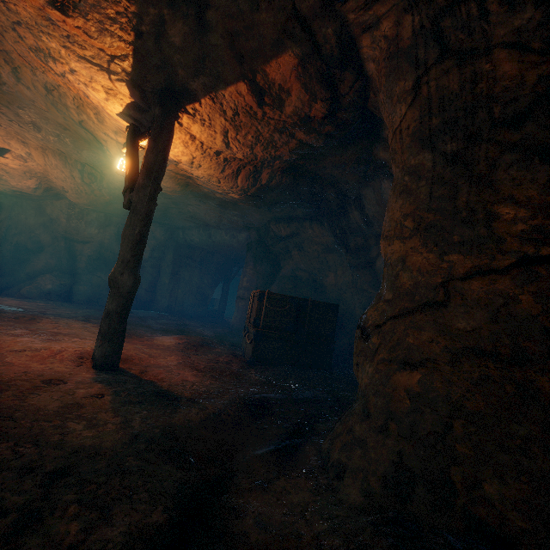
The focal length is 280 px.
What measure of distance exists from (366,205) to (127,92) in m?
6.46

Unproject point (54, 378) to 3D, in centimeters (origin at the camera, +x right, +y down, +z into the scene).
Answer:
(-272, 128, 339)

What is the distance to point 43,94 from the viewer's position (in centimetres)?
630

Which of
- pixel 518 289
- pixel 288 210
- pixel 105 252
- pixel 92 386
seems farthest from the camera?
pixel 105 252

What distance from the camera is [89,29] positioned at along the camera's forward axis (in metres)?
3.89

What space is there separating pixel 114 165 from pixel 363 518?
33.9 feet

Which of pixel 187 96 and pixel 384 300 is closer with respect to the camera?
pixel 384 300

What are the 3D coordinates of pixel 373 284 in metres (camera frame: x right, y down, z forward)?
(3.40, 0.31, 9.49)

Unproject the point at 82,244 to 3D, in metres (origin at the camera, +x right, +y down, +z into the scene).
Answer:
(-10.14, -1.60, 14.45)

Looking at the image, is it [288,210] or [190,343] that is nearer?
[190,343]

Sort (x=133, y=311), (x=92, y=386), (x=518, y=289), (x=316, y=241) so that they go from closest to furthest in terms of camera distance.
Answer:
1. (x=518, y=289)
2. (x=92, y=386)
3. (x=316, y=241)
4. (x=133, y=311)

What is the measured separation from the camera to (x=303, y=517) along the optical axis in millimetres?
1696

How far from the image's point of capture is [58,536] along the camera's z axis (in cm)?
138

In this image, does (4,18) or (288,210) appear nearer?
(4,18)

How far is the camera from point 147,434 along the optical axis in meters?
2.41

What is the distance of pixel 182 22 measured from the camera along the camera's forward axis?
3.80 m

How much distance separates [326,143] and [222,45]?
2.62 meters

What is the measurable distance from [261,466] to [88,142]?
31.1ft

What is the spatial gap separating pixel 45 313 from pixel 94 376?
21.9 feet

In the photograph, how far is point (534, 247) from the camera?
2.13 metres

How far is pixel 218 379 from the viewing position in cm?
458

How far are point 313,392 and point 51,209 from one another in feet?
50.7

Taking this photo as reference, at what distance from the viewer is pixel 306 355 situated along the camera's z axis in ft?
21.5
